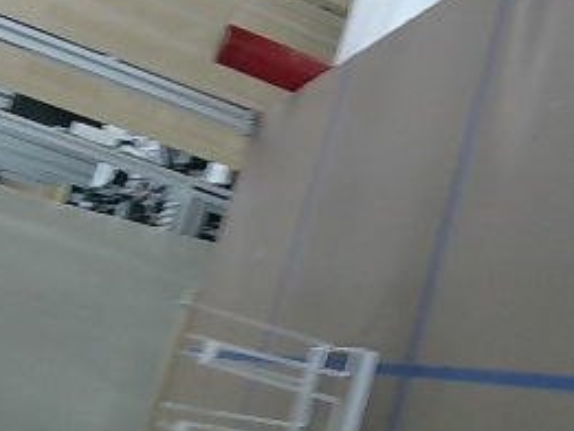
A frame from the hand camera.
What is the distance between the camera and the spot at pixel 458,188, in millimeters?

848 mm.

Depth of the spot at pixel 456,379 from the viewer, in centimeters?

75.1 cm.

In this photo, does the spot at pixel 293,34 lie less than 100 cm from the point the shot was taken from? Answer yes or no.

No.

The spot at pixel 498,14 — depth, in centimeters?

87.8 cm.

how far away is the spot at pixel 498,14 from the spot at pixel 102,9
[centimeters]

151.3 cm.

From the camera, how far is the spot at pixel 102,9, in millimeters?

2245 mm.

